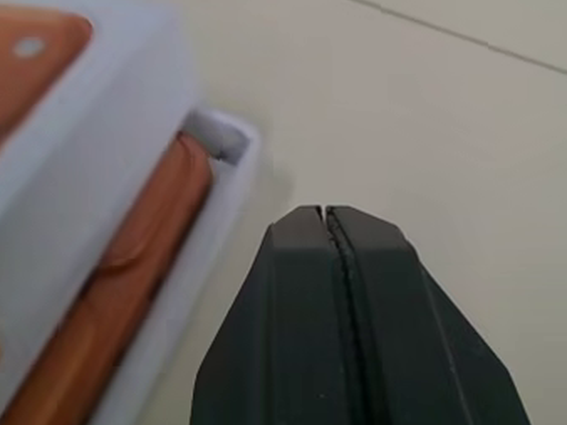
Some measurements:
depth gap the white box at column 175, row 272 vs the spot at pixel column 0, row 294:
4.2 centimeters
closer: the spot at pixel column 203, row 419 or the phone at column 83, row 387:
the spot at pixel column 203, row 419
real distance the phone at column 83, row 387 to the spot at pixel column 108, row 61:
6.0 centimeters
